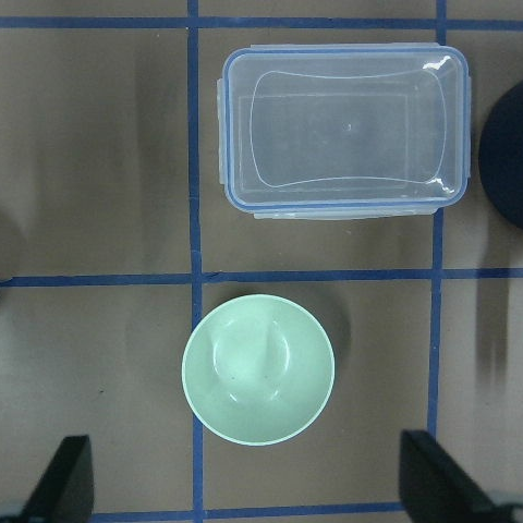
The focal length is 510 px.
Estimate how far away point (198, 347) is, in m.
0.462
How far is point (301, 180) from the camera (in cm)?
40.6
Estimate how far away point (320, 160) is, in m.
0.406
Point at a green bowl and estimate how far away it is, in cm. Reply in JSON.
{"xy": [257, 369], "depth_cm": 48.8}
